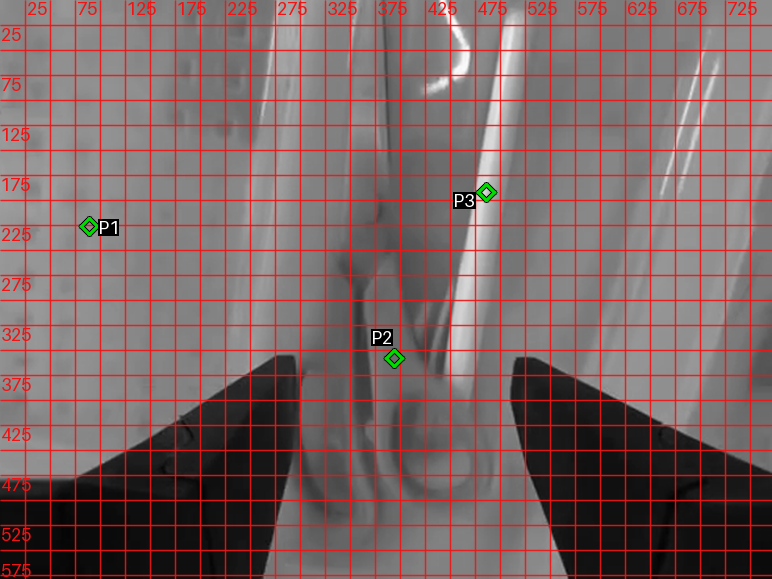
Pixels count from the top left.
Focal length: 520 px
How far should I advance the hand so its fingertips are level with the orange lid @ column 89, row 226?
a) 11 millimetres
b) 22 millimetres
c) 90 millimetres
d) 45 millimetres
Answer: c
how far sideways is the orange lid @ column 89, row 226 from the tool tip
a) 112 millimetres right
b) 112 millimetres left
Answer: b
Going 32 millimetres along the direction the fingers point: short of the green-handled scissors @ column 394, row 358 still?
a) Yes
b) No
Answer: a
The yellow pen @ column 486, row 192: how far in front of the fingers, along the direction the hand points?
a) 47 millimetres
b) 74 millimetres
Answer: b
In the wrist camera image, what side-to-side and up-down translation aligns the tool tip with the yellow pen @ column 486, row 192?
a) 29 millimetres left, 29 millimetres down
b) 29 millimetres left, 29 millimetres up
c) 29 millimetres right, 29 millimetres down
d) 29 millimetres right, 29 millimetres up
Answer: d
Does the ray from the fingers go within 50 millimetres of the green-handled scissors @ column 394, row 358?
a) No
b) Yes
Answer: b
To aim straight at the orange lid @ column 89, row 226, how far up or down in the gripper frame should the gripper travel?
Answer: 14 millimetres up
